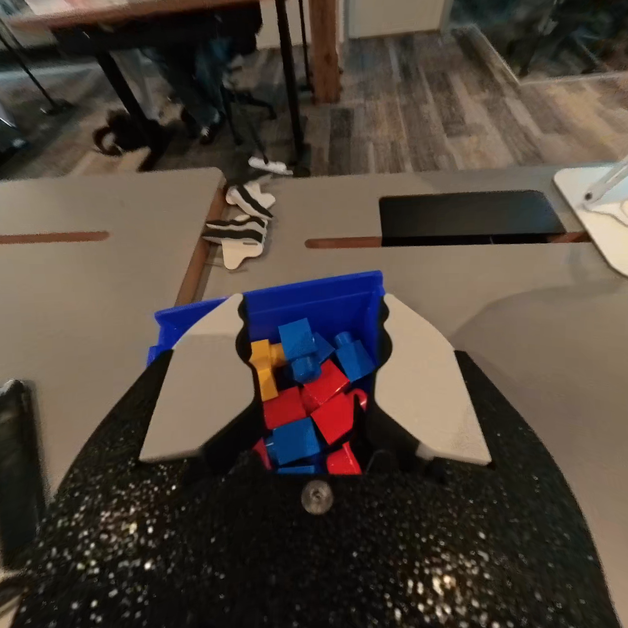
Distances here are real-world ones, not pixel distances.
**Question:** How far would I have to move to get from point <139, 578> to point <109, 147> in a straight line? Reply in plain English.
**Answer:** From point <139, 578> to point <109, 147> it is 107.0 inches.

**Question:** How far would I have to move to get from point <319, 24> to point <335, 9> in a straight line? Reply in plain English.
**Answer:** From point <319, 24> to point <335, 9> it is 4.5 inches.

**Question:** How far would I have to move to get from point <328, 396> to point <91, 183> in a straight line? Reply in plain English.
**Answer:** From point <328, 396> to point <91, 183> it is 23.3 inches.

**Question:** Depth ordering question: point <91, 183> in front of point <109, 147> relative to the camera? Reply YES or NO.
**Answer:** YES

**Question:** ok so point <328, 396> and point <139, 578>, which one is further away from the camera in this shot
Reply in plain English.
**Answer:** Of point <328, 396> and point <139, 578>, the one farther from the camera is point <328, 396>.

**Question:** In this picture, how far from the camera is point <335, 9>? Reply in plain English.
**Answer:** Seen from the camera, point <335, 9> lies at a depth of 63.5 inches.

